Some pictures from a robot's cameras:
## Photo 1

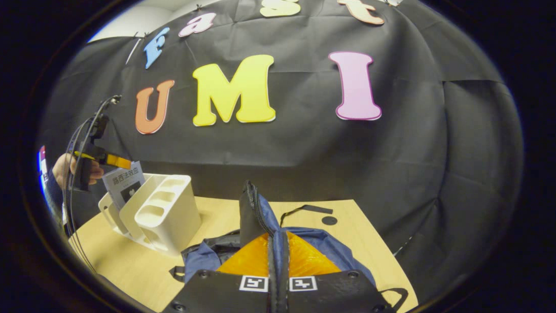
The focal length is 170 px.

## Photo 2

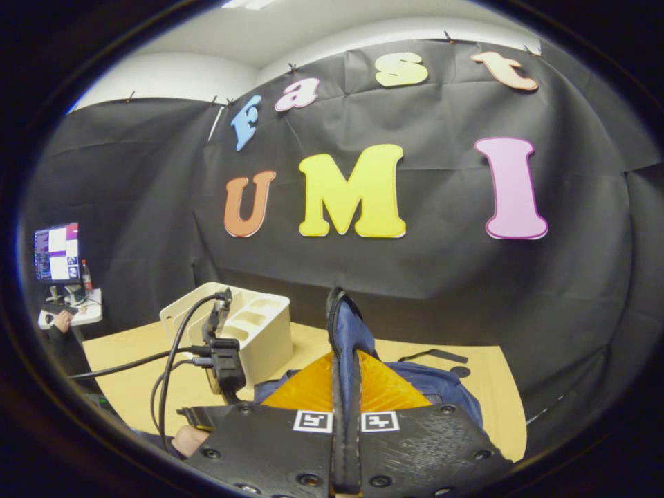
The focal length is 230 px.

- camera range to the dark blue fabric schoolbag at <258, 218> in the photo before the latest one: 14.6 cm.
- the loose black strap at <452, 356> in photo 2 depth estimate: 50.3 cm.
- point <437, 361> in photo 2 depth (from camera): 49.0 cm.
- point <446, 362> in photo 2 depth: 47.9 cm.
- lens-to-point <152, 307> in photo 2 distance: 88.6 cm.
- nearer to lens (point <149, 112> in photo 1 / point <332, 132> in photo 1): Point <332, 132> in photo 1.
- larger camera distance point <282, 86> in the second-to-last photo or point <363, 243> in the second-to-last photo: Point <282, 86> in the second-to-last photo.
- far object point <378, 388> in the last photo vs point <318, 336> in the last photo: Point <318, 336> in the last photo.
